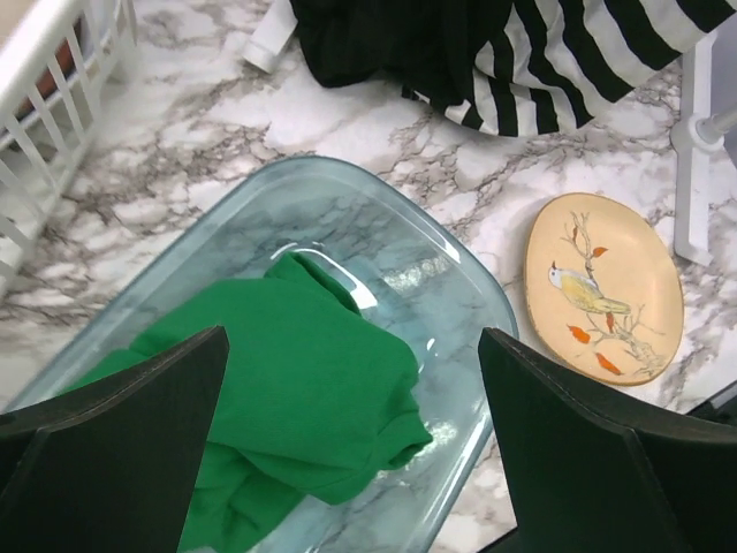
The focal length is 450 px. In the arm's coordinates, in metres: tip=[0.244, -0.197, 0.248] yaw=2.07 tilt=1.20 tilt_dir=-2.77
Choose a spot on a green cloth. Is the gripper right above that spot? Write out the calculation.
Green cloth: pixel (316, 414)
Where the gripper would land: (294, 375)
Error right in the image ≈ 0.013 m
Error up in the image ≈ -0.022 m
Image right, in the arm's axes = (cos(yaw), sin(yaw)) = (cos(2.07), sin(2.07)) = (-0.479, 0.878)
Image up, in the arm's axes = (-sin(yaw), cos(yaw)) = (-0.878, -0.479)
Move = error right × image right + error up × image up = 0.013 × (-0.479, 0.878) + (-0.022) × (-0.878, -0.479) = (0.013, 0.022) m
Goal = tip + move = (0.244, -0.197) + (0.013, 0.022) = (0.257, -0.175) m
Distance to move = √(0.013² + 0.022²) = 0.026 m
Lined up (within 0.02 m)? 0.026 ≥ 0.02, so no
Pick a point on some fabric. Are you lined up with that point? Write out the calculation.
Fabric: pixel (510, 68)
Where the gripper would land: (294, 375)
Error right in the image ≈ 0.199 m
Error up in the image ≈ 0.299 m
Image right, in the arm's axes = (cos(yaw), sin(yaw)) = (cos(2.07), sin(2.07)) = (-0.479, 0.878)
Image up, in the arm's axes = (-sin(yaw), cos(yaw)) = (-0.878, -0.479)
Move = error right × image right + error up × image up = 0.199 × (-0.479, 0.878) + 0.299 × (-0.878, -0.479) = (-0.358, 0.032) m
Goal = tip + move = (0.244, -0.197) + (-0.358, 0.032) = (-0.114, -0.165) m
Distance to move = √((-0.358)² + 0.032²) = 0.359 m
Lined up (within 0.02 m)? 0.359 ≥ 0.02, so no
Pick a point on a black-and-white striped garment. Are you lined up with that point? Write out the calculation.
Black-and-white striped garment: pixel (564, 58)
Where the gripper would land: (294, 375)
Error right in the image ≈ 0.218 m
Error up in the image ≈ 0.272 m
Image right, in the arm's axes = (cos(yaw), sin(yaw)) = (cos(2.07), sin(2.07)) = (-0.479, 0.878)
Image up, in the arm's axes = (-sin(yaw), cos(yaw)) = (-0.878, -0.479)
Move = error right × image right + error up × image up = 0.218 × (-0.479, 0.878) + 0.272 × (-0.878, -0.479) = (-0.343, 0.061) m
Goal = tip + move = (0.244, -0.197) + (-0.343, 0.061) = (-0.099, -0.136) m
Distance to move = √((-0.343)² + 0.061²) = 0.348 m
Lined up (within 0.02 m)? 0.348 ≥ 0.02, so no
